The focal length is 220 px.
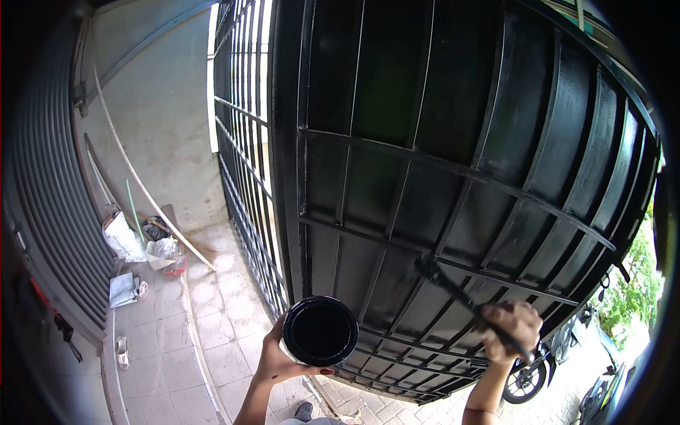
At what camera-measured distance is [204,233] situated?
2082 millimetres

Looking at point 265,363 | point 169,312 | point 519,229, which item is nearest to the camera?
point 265,363

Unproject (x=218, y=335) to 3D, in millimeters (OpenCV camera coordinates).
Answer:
(-833, 802, 1202)

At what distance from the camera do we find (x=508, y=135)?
25.7 centimetres

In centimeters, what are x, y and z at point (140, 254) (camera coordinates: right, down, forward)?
(-178.1, 30.8, 135.2)

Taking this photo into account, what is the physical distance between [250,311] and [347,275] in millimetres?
1208

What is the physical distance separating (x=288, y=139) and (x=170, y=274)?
1.674 metres

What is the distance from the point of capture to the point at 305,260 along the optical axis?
62.1 centimetres

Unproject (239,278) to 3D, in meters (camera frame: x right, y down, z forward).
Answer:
(-0.817, 0.486, 1.653)

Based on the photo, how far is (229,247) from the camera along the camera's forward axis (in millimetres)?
1954

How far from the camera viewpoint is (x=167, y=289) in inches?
49.12

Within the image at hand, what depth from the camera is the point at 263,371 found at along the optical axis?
255 millimetres

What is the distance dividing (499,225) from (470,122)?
8.52 inches

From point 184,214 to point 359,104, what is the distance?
2305mm

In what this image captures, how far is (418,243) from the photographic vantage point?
0.456 metres

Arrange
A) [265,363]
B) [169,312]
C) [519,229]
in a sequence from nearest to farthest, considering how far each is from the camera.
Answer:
[265,363]
[519,229]
[169,312]

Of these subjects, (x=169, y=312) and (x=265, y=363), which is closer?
(x=265, y=363)

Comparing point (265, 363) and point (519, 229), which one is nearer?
point (265, 363)

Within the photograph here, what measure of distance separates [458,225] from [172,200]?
2.380 metres

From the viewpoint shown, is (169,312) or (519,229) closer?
(519,229)

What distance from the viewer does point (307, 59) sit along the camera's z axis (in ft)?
1.026

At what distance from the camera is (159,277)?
51.26 inches

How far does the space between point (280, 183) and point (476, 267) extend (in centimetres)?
48.3
